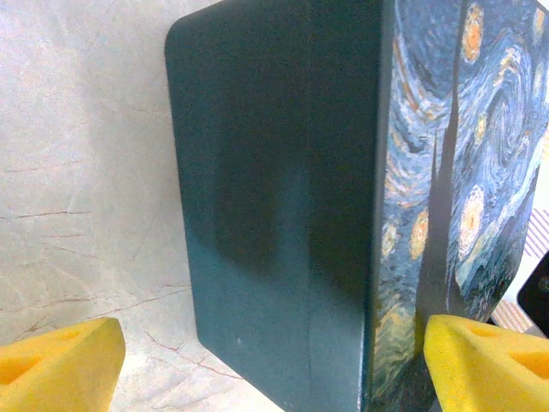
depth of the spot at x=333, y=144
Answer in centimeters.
6 centimeters

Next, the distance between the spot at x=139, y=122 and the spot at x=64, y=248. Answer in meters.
0.04 meters

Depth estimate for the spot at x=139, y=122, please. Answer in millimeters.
102 millimeters

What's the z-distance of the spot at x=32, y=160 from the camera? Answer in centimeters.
8 centimeters

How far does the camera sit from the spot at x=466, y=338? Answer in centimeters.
7 centimeters

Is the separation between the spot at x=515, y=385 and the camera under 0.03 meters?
no

